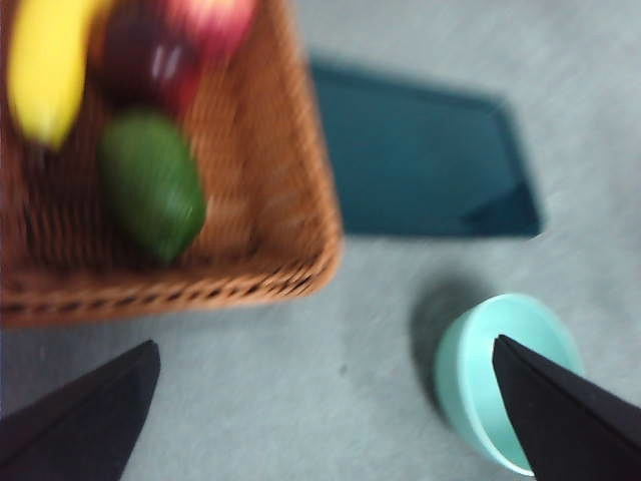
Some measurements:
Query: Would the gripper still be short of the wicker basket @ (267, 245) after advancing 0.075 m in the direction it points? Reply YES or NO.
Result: YES.
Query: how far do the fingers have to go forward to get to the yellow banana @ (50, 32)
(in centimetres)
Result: 17.1 cm.
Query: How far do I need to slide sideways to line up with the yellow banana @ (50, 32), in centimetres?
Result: Left by 15.5 cm.
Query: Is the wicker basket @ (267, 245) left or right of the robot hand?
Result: Left.
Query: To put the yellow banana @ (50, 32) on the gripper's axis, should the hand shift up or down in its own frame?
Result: Up.
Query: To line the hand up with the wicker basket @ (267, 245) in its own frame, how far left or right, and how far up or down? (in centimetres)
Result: Left by 4.1 cm, then down by 3.6 cm.
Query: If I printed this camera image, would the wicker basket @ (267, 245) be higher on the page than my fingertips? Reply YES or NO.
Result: YES.
